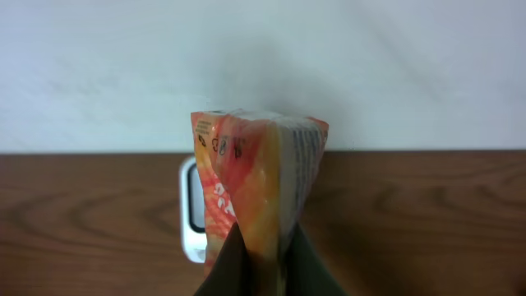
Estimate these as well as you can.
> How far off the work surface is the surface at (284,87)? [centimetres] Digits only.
15.3
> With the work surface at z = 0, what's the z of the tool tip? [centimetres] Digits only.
28.2
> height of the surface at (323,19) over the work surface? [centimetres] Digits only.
23.7
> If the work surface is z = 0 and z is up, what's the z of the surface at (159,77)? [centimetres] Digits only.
16.9
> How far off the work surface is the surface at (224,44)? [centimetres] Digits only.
21.1
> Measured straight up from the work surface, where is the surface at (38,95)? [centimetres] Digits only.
14.1
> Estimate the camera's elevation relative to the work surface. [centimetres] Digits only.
38.0
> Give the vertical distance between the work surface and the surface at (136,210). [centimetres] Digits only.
0.0
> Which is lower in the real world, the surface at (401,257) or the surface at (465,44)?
surface at (401,257)
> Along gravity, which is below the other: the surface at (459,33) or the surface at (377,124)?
surface at (377,124)
